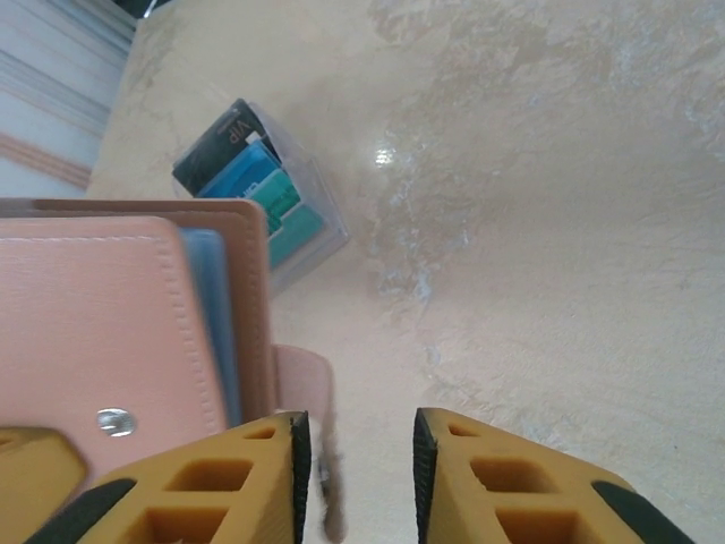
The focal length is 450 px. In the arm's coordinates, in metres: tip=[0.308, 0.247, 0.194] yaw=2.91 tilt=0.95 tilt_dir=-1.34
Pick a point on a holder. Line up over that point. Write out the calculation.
Holder: pixel (108, 323)
Spot straight below the gripper: (545, 431)
Error right in the picture ≈ -0.041 m
Error up in the picture ≈ 0.020 m
Picture right, in the arm's axes = (cos(yaw), sin(yaw)) = (cos(2.91), sin(2.91)) = (-0.973, 0.230)
Picture up, in the arm's axes = (-sin(yaw), cos(yaw)) = (-0.230, -0.973)
Move = error right * picture right + error up * picture up = -0.041 * (-0.973, 0.230) + 0.020 * (-0.230, -0.973) = (0.035, -0.029) m
Target = tip + move = (0.308, 0.247) + (0.035, -0.029) = (0.343, 0.218) m
Distance to move = sqrt(0.035^2 + (-0.029)^2) = 0.045 m
Lined up before moving (within 0.02 m)? 0.045 >= 0.02, so no
